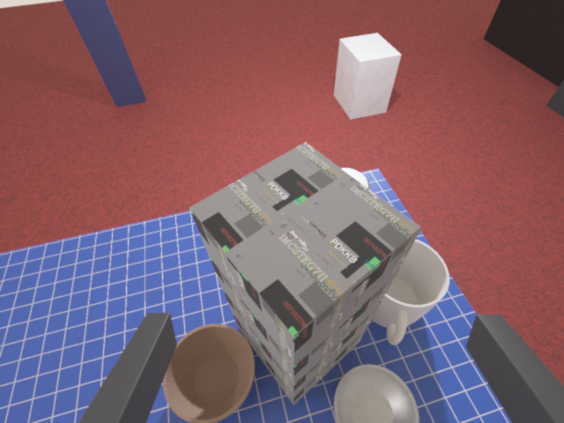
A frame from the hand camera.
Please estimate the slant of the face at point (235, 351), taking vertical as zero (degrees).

34

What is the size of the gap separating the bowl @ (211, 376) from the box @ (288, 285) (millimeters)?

4

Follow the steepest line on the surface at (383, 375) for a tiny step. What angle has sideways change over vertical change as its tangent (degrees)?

35

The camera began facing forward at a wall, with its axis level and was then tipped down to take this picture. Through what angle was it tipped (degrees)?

51

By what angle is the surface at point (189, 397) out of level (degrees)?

54

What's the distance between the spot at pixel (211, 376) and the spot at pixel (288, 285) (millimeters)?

271

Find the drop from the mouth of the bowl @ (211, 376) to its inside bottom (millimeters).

45

